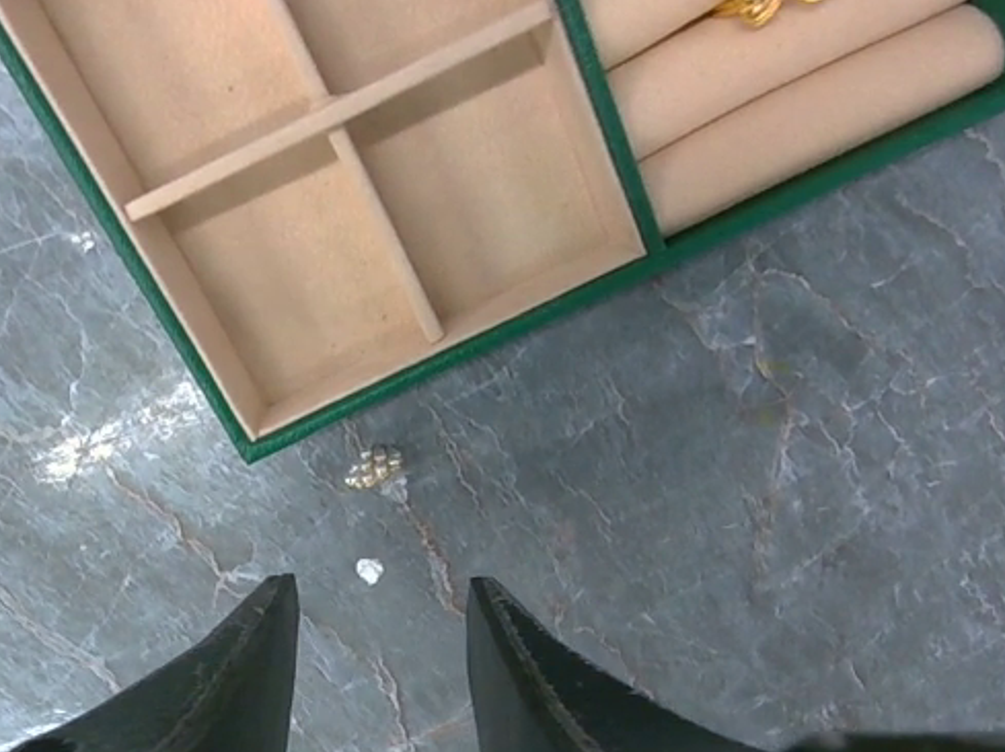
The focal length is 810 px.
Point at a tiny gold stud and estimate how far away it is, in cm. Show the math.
Pixel: (377, 469)
Edges: (344, 484), (400, 453)
Size in the image = √((400 − 344)² + (484 − 453)²) = 64 px
Real size ≈ 1.5 cm
Distance = focal length × real size ÷ size in the image = 810 × 1.5 ÷ 64 = 19.0 cm
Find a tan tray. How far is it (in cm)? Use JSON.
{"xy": [282, 301], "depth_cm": 16.7}
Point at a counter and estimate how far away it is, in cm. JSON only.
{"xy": [806, 527], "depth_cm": 19.4}
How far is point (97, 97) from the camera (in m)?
0.151
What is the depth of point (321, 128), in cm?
13.7
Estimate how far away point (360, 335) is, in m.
0.169
